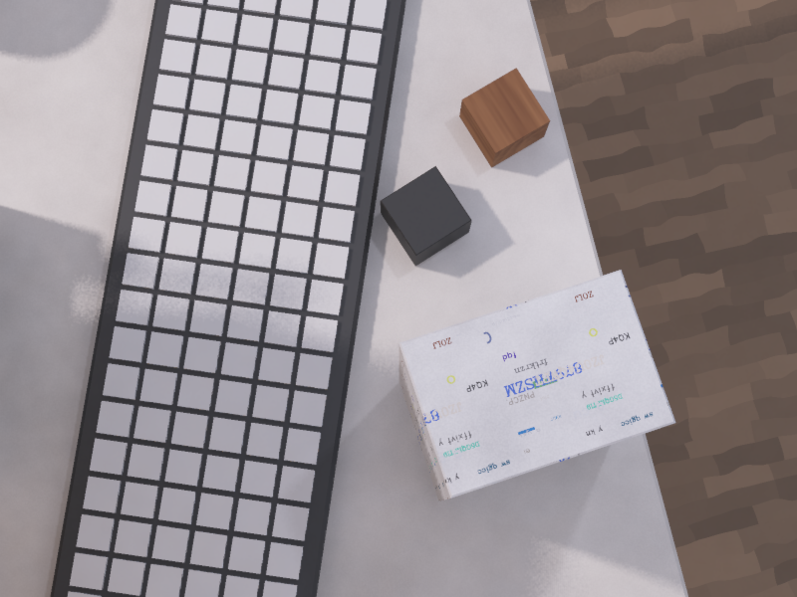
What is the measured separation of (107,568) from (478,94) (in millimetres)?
301

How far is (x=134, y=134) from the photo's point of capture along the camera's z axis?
764 millimetres

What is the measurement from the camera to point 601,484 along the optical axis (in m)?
0.752

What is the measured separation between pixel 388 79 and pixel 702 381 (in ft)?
2.666

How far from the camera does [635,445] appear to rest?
0.755 metres

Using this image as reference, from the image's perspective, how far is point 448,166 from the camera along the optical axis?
77.5cm

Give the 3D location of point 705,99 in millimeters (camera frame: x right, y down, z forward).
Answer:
(319, -207, 1533)

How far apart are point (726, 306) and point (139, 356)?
2.915ft

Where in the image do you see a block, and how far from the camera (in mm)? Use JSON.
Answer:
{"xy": [504, 117], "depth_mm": 746}

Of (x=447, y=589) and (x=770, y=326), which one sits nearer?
(x=447, y=589)

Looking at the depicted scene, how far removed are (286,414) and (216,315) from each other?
6.1 cm

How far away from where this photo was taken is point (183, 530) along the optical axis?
0.732 m

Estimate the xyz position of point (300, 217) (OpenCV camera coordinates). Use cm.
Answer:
(-5.0, -4.1, 75.4)

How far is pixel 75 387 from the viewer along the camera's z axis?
0.759 metres

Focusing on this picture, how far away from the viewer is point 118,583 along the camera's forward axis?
72.8cm

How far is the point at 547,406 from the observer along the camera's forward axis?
57.8cm

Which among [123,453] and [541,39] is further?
[541,39]
